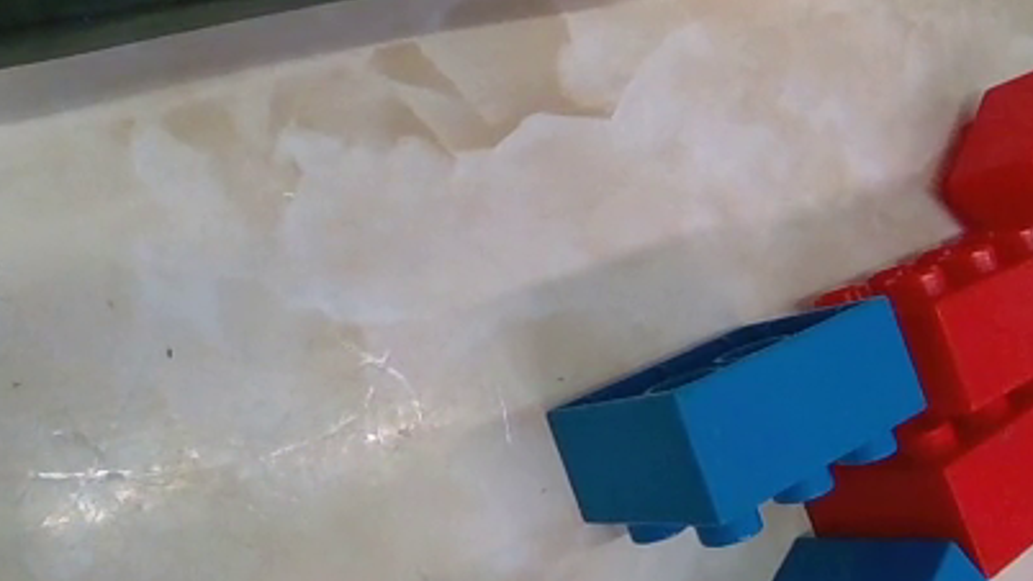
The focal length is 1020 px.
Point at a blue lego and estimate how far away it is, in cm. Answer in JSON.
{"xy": [738, 422], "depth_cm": 14.1}
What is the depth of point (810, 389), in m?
0.15
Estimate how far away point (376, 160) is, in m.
0.16
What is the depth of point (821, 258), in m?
0.20
